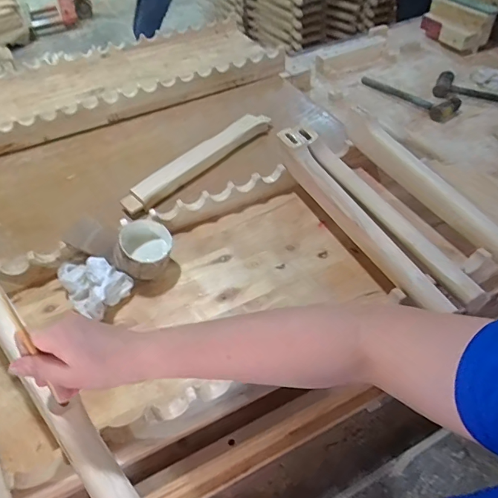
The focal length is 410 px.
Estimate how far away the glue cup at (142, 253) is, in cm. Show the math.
Edges: (142, 219), (142, 280)
Real size across the view ≈ 9.7 cm
Apparent size = 280 − 219 = 61 px
Distance = focal length × real size / apparent size = 410 × 9.7 / 61 = 65.2 cm
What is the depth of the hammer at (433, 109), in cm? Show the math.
Edges: (361, 82), (461, 104)
Real size across the view ≈ 32.0 cm
Apparent size = √((461 − 361)² + (104 − 82)²) = 102 px
Distance = focal length × real size / apparent size = 410 × 32.0 / 102 = 128.6 cm
